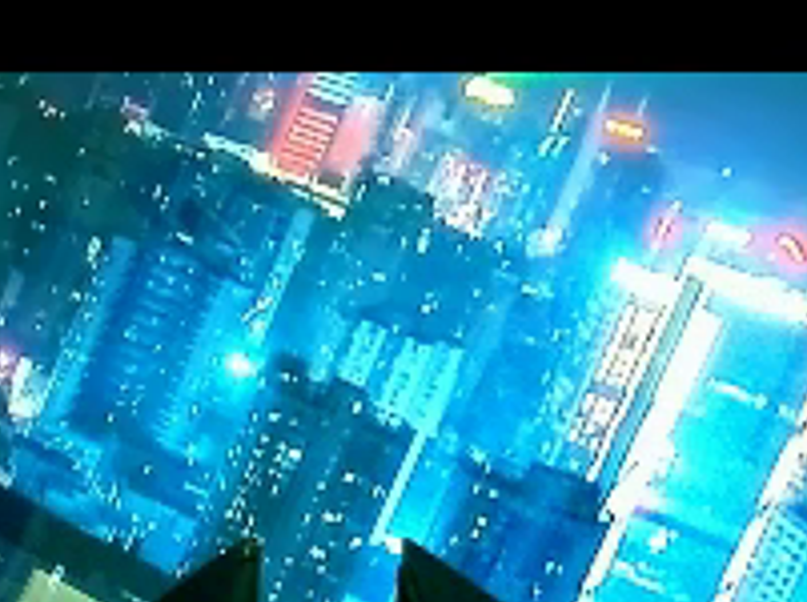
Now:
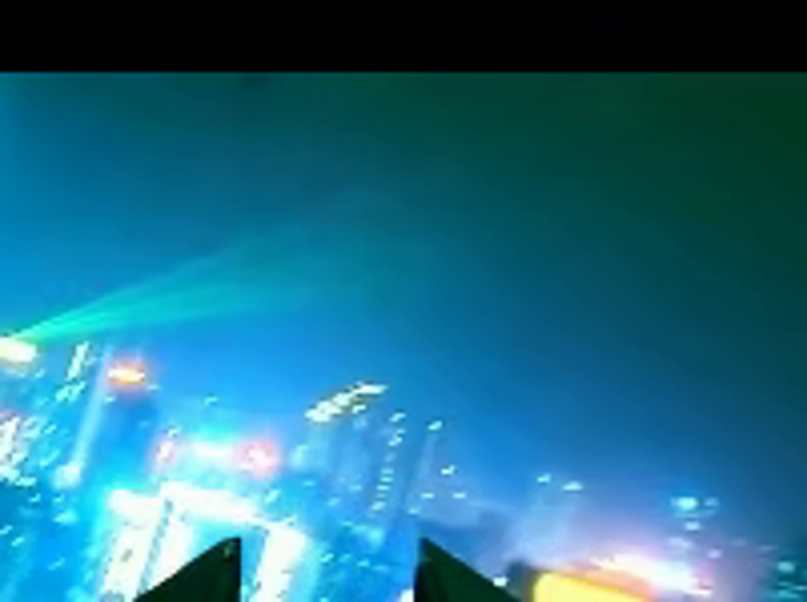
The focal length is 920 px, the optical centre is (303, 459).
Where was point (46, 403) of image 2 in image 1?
[523, 156]
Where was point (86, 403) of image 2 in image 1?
[570, 161]
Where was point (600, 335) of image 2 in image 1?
out of view
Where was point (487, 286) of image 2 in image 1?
out of view
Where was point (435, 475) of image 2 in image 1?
out of view
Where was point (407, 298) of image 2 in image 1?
out of view
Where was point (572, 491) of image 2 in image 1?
out of view
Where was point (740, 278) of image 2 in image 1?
out of view
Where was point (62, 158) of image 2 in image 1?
out of view
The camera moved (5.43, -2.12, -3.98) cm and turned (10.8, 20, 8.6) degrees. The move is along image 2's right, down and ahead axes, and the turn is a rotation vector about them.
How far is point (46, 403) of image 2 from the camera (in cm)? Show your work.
In image 1: (523, 156)
Lens distortion: small
Without the rotation = (523, 156) rotated by (-10.8, -20, -8.6) degrees = (163, 339)
Parallax in x = 163 - 46 = 117 px
Pixels from centre = 163 - 303 = -140 px
Depth = (focal length · move right - pixels from centre · move ahead) / parallax = (920 · 5.43 - (-140) · (-3.98)) / 117 = (4995.6 - 557.2) / 117 = 4438.4 / 117 = 37.9 cm
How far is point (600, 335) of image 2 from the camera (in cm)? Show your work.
In image 1: out of view, so can't triangulate
Depth by eye ≈ 38.7 cm
